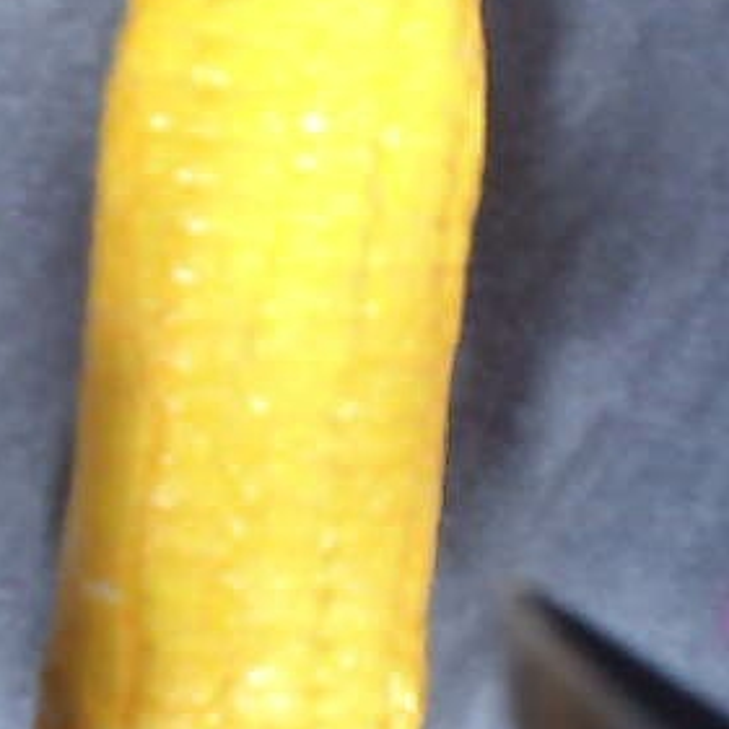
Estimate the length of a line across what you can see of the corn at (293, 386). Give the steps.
Actual size ≈ 3.5 cm
Edges: (83, 364), (446, 402)
Size in pixels = sqrt((446 - 83)^2 + (402 - 364)^2) = 365 px
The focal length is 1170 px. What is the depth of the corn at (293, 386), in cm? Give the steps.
Distance from the camera = focal length * actual size / size in pixels = 1170 * 3.5 / 365 = 11.2 cm
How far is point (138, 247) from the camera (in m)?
0.11
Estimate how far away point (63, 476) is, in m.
0.14
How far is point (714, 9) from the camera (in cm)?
13.4
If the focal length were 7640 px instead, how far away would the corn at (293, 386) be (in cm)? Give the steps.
Distance from the camera = focal length * actual size / size in pixels = 7640 * 3.5 / 365 = 73.3 cm
